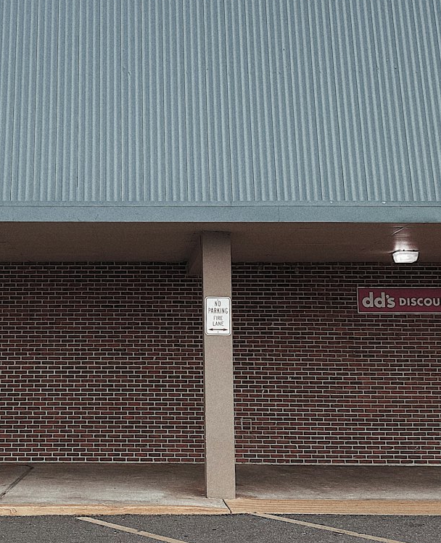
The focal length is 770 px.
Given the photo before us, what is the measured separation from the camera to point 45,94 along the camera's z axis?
993 centimetres

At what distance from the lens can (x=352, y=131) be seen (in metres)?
10.1

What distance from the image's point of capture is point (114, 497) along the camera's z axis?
9.89 metres

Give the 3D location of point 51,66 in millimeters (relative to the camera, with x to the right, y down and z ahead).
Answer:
(-2263, -2754, 10041)

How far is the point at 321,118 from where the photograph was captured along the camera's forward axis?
10098 millimetres

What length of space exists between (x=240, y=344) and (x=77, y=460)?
3.34 m

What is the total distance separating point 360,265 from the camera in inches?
539

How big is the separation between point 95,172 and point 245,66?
2.53 meters

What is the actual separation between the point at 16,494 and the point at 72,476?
1.65 meters

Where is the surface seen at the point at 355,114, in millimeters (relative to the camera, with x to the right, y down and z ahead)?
(1766, -2078, 10135)

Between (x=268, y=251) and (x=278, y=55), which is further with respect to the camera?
(x=268, y=251)

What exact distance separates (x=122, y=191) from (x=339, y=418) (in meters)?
5.98

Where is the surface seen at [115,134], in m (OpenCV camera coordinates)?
(-1.36, -1.79, 9.84)

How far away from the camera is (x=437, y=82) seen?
1037cm

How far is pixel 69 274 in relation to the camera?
13248 mm

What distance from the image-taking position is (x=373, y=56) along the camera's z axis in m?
10.4

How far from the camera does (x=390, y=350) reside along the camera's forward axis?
13521mm

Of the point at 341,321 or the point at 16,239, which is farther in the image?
the point at 341,321

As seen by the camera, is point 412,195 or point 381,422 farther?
point 381,422

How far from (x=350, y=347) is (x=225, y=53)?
18.8 feet

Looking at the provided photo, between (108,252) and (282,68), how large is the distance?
4047 mm
